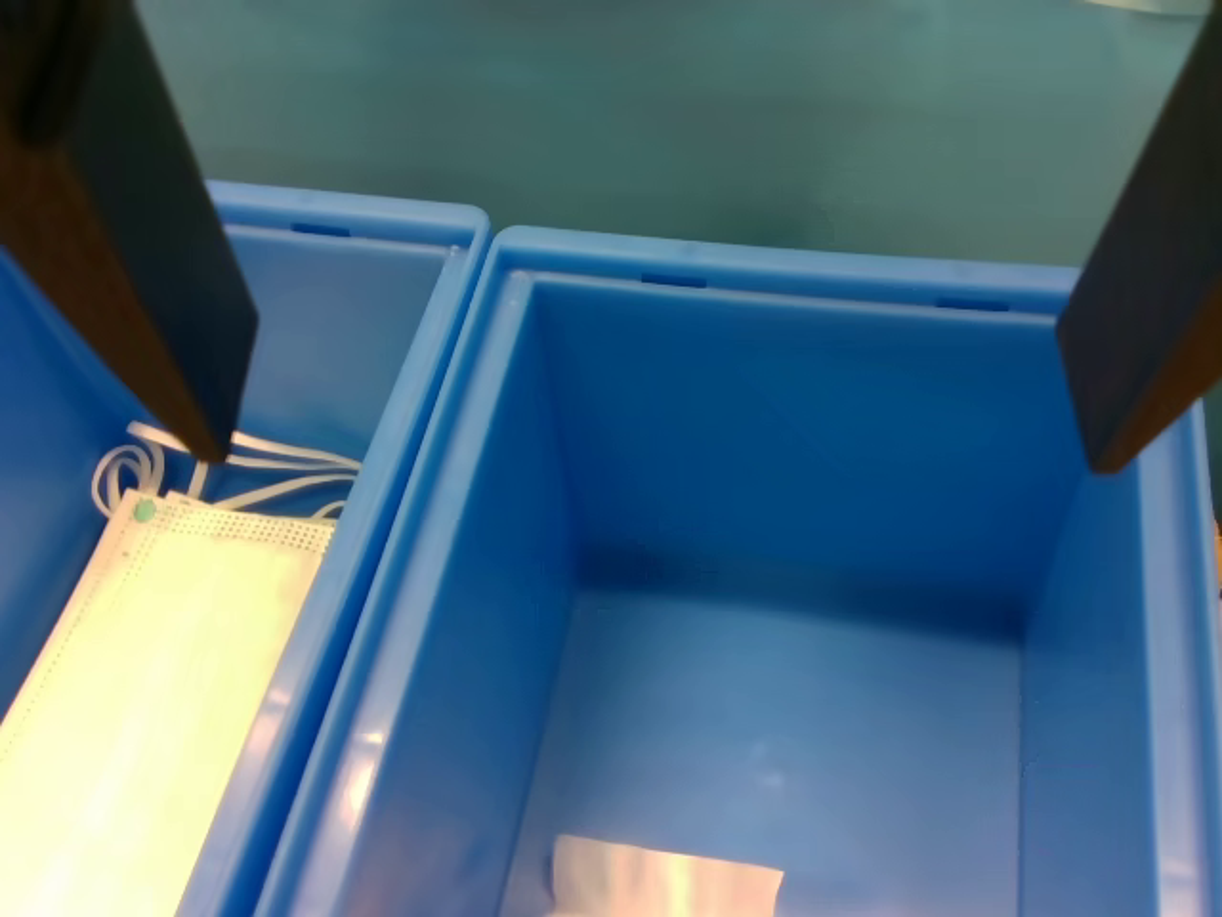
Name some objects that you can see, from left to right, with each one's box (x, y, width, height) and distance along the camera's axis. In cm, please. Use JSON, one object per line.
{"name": "blue plastic bin", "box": [0, 183, 487, 732], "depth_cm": 29.9}
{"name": "white face mask", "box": [0, 424, 359, 493], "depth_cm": 32.3}
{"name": "blue plastic bin", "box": [260, 229, 962, 688], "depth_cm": 34.4}

